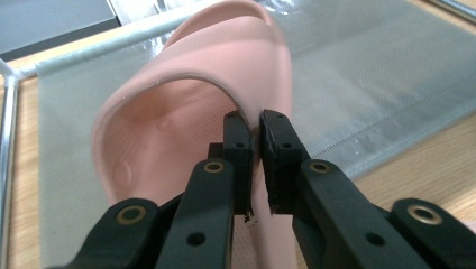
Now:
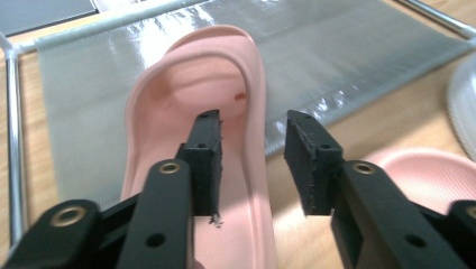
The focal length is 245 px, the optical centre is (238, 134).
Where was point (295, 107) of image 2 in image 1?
[322, 149]
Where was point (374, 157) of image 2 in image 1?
hidden
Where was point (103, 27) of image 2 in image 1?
[107, 48]
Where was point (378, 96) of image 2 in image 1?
[427, 136]
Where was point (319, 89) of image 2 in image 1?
[351, 125]
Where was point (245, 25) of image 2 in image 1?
hidden
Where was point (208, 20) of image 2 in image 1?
hidden
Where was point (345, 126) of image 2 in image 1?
[384, 174]
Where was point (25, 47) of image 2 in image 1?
[26, 72]
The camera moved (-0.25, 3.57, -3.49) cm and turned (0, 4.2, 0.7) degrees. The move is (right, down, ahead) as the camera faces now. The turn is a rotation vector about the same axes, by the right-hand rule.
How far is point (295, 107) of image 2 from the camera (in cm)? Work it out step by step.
In image 1: (322, 149)
Lens distortion: small
Without the rotation = (322, 149) rotated by (0, -4.2, -0.7) degrees = (303, 148)
Disparity in y = 148 - 107 = 41 px
Pixels from centre = 148 - 134 = 14 px
Depth = (focal length * move down - pixels from centre * move ahead) / disparity = (245 * 3.57 - 14 * (-3.49)) / 41 = (874.65 - (-48.86)) / 41 = 923.51 / 41 = 22.5 cm
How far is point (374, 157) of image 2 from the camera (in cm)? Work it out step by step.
In image 1: hidden, so can't triangulate
Depth by eye ~ 19.7 cm
